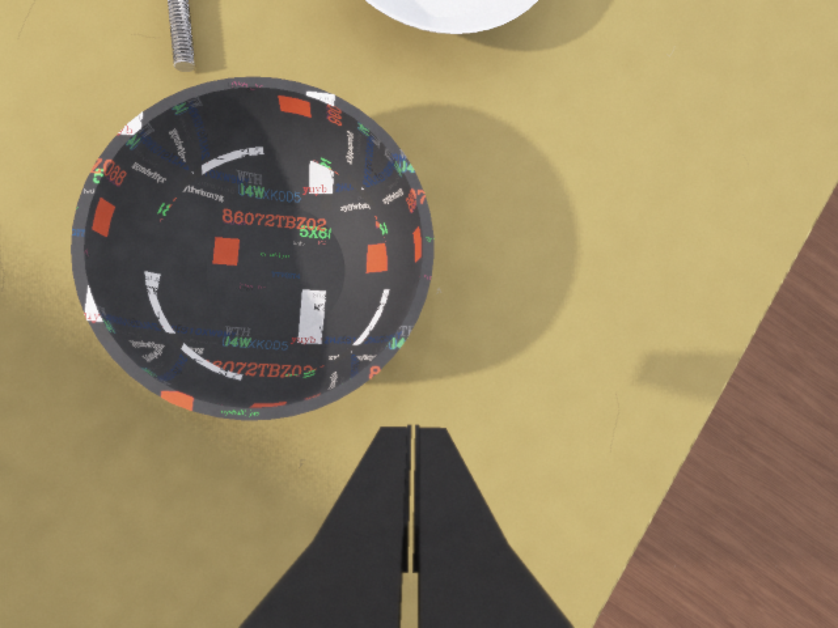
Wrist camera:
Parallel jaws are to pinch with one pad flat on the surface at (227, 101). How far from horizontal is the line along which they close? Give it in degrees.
3
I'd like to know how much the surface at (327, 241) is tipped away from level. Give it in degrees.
1
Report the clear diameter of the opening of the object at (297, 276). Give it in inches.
4
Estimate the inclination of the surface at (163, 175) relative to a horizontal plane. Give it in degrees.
64
